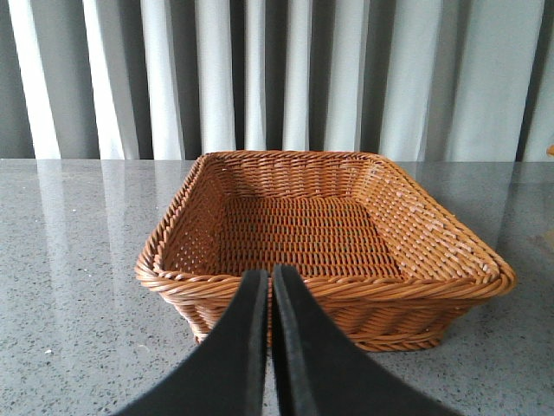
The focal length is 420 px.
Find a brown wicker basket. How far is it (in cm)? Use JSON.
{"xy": [383, 257], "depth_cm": 41.7}
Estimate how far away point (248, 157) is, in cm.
56.1
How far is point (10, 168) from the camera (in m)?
0.698
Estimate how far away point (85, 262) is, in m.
0.417
